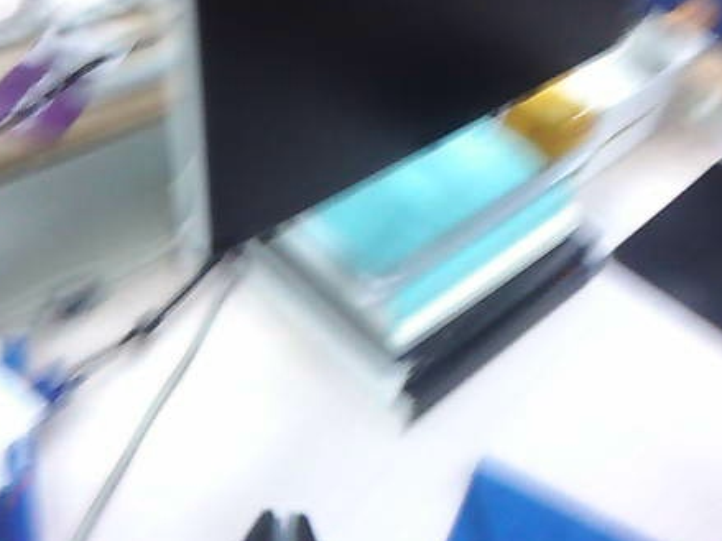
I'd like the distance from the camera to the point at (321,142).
around 47.4 centimeters
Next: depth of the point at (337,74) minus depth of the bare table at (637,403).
around -21.8 centimeters
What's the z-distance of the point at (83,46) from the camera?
around 69.1 centimeters
